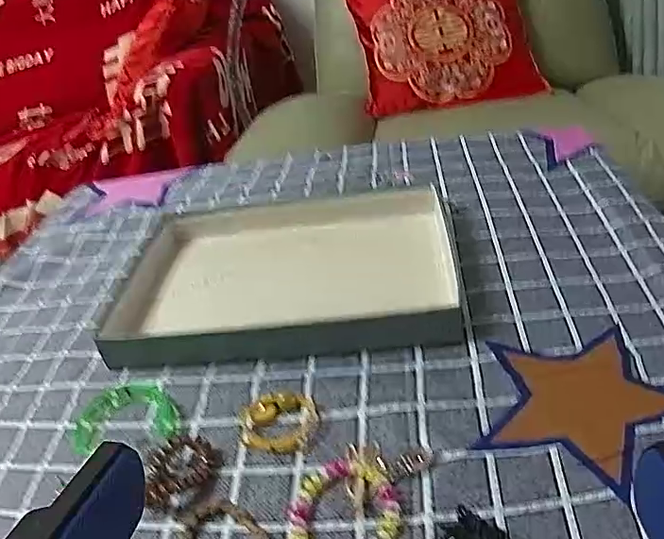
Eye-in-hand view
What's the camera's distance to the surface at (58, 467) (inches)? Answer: ~14.6 inches
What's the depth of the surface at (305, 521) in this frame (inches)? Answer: ~12.2 inches
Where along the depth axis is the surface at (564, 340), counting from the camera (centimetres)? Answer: ~40.0 centimetres
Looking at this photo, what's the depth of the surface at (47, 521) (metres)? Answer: ~0.081 metres
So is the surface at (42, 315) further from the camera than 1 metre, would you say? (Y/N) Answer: N
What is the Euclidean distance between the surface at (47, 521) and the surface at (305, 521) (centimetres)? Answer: ~25.3 centimetres
